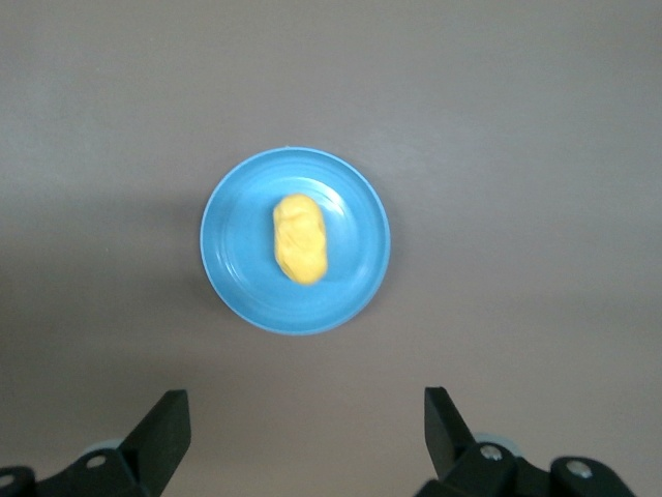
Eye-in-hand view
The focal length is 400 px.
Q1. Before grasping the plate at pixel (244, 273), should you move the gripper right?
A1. No

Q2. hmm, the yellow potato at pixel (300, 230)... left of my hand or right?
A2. Going by the photo, left.

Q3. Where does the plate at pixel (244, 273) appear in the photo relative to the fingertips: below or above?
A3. In the photo, the plate at pixel (244, 273) is above the fingertips.

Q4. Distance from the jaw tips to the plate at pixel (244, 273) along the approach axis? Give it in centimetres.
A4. Around 27.7 cm to go.

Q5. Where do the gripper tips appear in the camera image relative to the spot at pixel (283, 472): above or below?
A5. The gripper tips appear above the spot at pixel (283, 472) in the camera image.

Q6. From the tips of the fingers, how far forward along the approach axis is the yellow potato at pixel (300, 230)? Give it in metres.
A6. The yellow potato at pixel (300, 230): 0.232 m.

